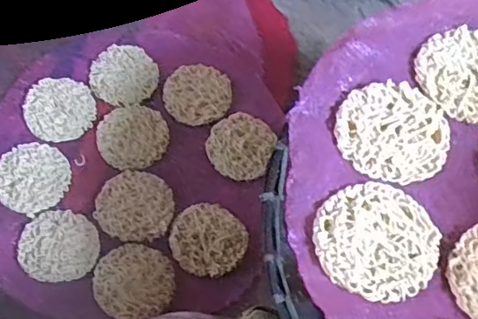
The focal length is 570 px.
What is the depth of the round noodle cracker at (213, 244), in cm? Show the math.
Endpoints: (168, 240), (249, 240)
Real size ≈ 8.0 cm
Size in pixels = 249 − 168 = 81 px
Depth = focal length × real size ÷ size in pixels = 570 × 8.0 ÷ 81 = 56.3 cm
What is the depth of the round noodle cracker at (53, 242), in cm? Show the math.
Endpoints: (17, 247), (100, 247)
Real size ≈ 8.1 cm
Size in pixels = 100 − 17 = 83 px
Depth = focal length × real size ÷ size in pixels = 570 × 8.1 ÷ 83 = 55.6 cm
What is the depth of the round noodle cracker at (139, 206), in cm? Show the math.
Endpoints: (94, 206), (174, 206)
Real size ≈ 8.0 cm
Size in pixels = 174 − 94 = 80 px
Depth = focal length × real size ÷ size in pixels = 570 × 8.0 ÷ 80 = 57.0 cm
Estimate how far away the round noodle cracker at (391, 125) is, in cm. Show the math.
Endpoints: (333, 132), (450, 132)
Real size ≈ 7.9 cm
Size in pixels = 450 − 333 = 117 px
Depth = focal length × real size ÷ size in pixels = 570 × 7.9 ÷ 117 = 38.5 cm
